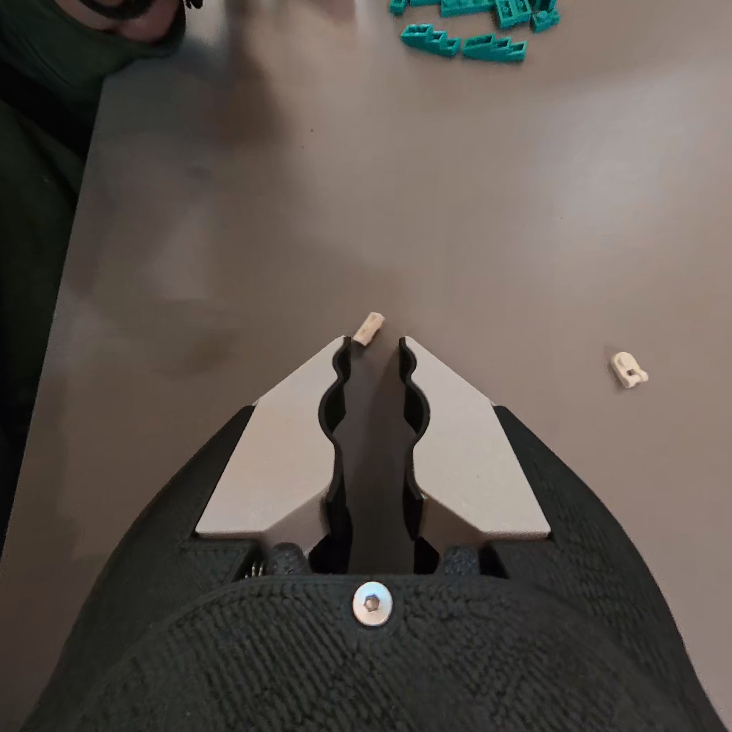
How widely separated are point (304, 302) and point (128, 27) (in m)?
0.193

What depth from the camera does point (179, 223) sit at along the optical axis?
0.190 metres

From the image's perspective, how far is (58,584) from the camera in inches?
6.08

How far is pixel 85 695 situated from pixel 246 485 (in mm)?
35

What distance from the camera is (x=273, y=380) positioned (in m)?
0.161

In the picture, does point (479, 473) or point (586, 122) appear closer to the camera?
point (479, 473)

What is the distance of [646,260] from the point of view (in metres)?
0.147

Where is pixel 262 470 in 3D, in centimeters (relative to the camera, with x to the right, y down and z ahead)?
(-2.4, 2.4, 7.7)

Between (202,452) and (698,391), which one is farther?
(698,391)

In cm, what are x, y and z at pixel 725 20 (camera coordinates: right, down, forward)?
(18.0, -17.3, 16.6)

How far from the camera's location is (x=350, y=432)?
0.492 ft

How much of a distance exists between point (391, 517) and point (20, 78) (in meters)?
0.326

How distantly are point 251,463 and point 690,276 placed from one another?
0.189 m

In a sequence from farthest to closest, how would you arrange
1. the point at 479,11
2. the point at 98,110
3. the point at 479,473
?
the point at 98,110, the point at 479,11, the point at 479,473

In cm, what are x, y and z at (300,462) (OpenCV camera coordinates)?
(-1.5, 2.3, 7.8)

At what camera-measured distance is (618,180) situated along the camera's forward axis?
0.514ft

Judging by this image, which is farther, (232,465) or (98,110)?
(98,110)

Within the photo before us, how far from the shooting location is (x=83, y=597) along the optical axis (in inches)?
5.96

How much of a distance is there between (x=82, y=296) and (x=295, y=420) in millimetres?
175

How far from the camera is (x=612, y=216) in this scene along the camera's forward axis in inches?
6.03

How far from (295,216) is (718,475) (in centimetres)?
21.7

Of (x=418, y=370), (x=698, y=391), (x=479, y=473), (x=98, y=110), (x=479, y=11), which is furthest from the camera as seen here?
(x=98, y=110)

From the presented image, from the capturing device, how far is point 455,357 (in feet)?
0.493
